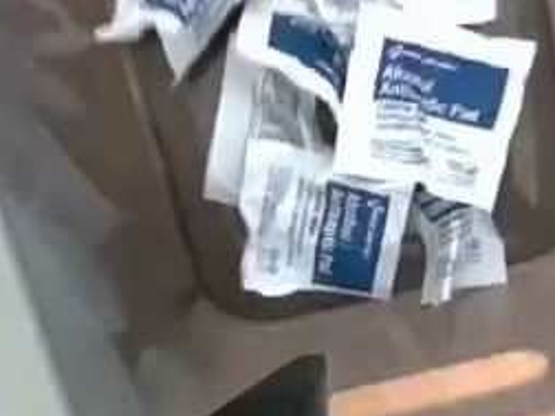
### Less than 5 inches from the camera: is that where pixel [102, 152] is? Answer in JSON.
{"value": false}

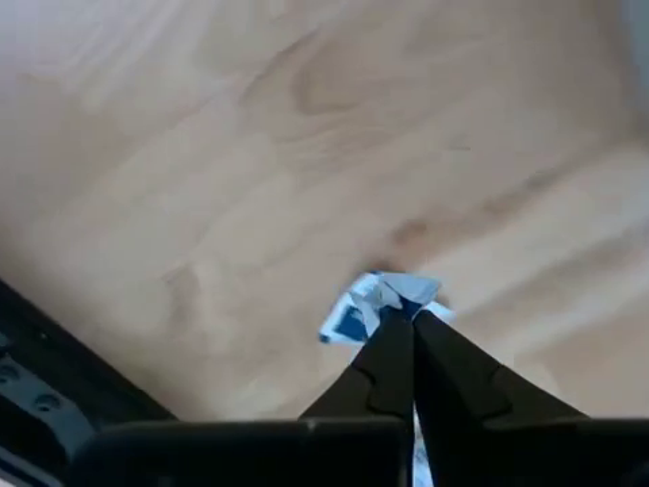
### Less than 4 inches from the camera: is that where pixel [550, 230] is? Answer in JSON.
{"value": false}

